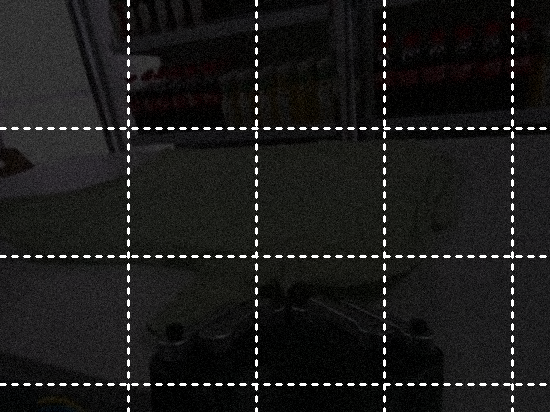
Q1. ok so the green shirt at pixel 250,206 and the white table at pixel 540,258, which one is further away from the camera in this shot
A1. the green shirt

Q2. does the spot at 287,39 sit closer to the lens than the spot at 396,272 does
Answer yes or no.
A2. no

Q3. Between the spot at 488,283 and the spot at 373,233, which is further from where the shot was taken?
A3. the spot at 373,233

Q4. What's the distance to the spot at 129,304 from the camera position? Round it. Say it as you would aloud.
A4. thirty-three centimetres

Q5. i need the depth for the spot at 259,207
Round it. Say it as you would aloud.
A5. forty-seven centimetres

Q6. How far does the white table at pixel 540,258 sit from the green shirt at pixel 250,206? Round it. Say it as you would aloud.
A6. thirty-one centimetres

